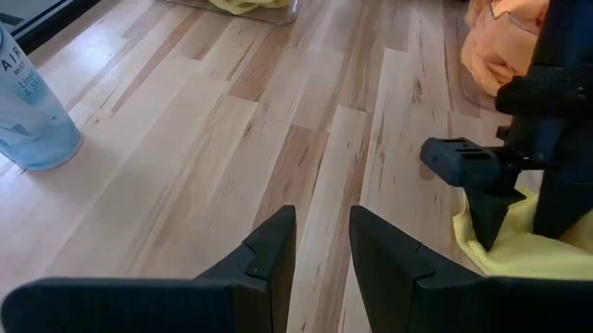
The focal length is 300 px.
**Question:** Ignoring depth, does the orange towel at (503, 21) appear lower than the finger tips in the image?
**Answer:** no

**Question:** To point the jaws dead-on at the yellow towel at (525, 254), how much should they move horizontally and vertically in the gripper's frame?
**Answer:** right 0.174 m / down 0.092 m

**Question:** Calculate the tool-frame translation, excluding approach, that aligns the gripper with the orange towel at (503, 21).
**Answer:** right 0.217 m / up 0.097 m

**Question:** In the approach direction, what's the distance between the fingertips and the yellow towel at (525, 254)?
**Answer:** 0.107 m

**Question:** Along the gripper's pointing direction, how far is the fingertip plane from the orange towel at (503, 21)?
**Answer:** 0.271 m

